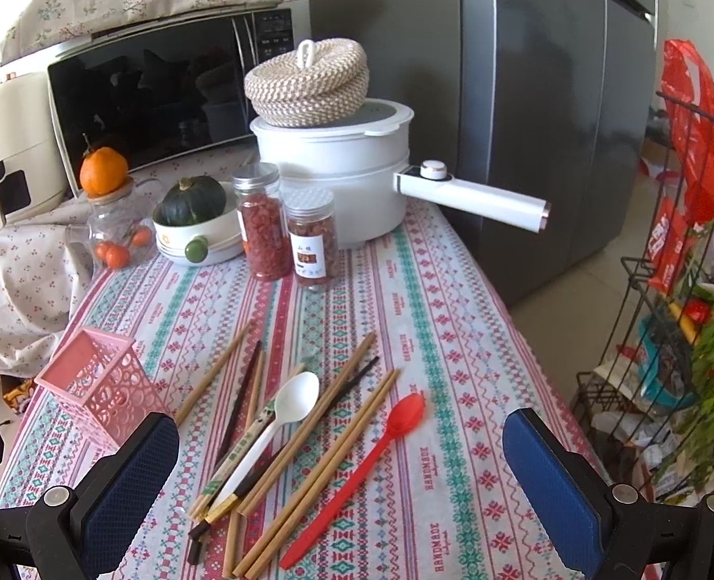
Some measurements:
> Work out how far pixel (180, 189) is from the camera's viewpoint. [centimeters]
50 centimeters
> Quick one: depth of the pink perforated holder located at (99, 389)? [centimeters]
23 centimeters
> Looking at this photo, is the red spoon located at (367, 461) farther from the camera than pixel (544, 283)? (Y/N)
N
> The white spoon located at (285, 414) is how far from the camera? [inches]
13 inches
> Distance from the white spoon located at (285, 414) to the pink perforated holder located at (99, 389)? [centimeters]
16 centimeters
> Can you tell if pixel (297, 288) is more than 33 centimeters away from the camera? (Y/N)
Y
